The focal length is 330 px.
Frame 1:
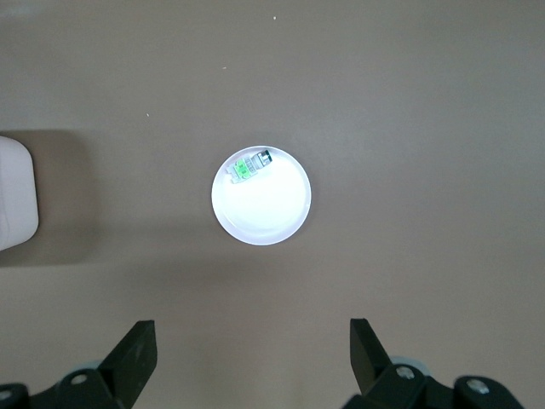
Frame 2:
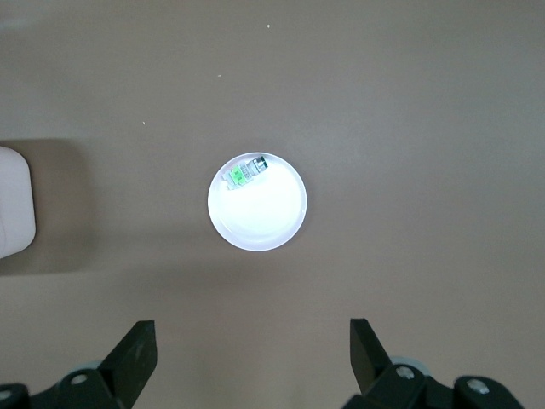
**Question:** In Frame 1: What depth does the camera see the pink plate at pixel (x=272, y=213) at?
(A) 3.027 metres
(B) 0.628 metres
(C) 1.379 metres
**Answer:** (B)

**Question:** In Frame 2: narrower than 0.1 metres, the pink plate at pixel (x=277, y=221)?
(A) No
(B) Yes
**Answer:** (A)

